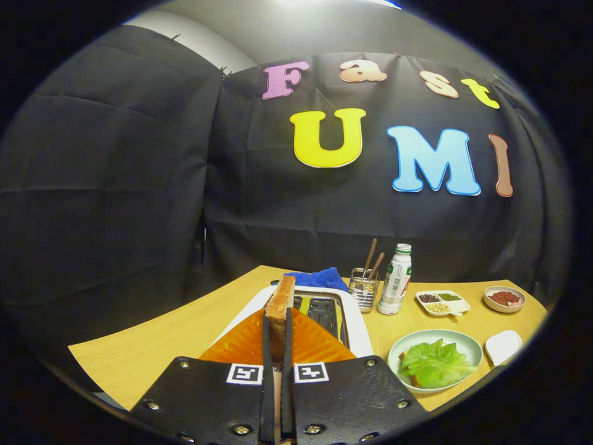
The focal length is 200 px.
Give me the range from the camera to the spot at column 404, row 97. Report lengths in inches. 23.6 in
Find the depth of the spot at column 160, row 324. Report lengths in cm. 31.3 cm
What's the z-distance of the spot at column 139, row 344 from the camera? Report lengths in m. 0.218 m
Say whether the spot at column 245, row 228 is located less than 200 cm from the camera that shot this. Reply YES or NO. YES
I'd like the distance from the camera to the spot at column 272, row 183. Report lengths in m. 0.814 m
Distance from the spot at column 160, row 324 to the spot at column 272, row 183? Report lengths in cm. 69.4 cm
